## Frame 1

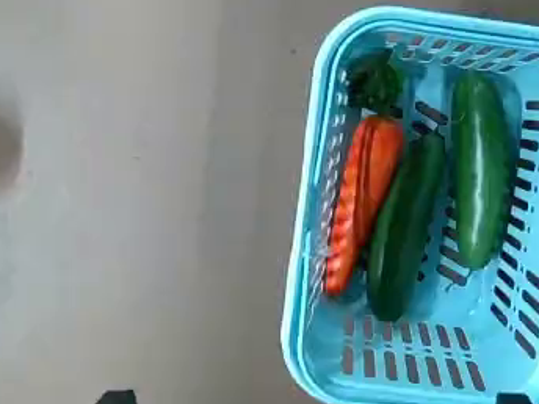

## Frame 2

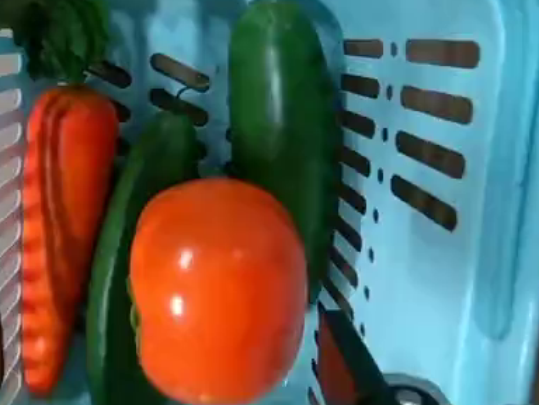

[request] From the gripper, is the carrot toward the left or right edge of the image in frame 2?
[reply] left
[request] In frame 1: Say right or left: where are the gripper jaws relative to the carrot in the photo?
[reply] left
